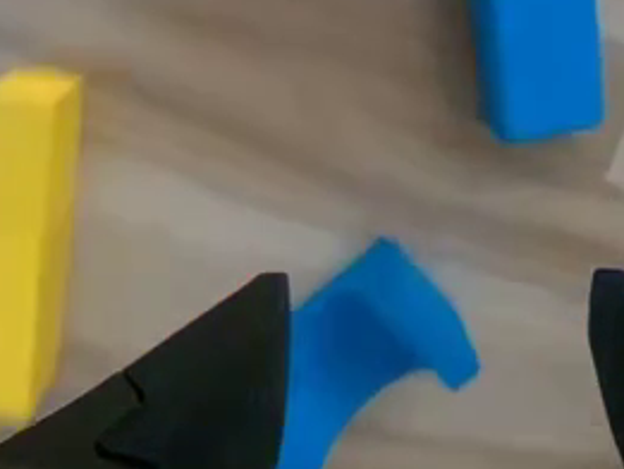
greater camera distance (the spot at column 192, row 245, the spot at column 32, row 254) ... spot at column 192, row 245
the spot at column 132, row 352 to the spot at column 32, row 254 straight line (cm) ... 5
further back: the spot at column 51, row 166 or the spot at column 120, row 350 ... spot at column 120, row 350
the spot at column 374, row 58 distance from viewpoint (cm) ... 18
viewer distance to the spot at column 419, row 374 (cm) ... 21
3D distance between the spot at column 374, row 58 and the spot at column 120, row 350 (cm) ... 10
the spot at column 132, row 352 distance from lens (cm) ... 21
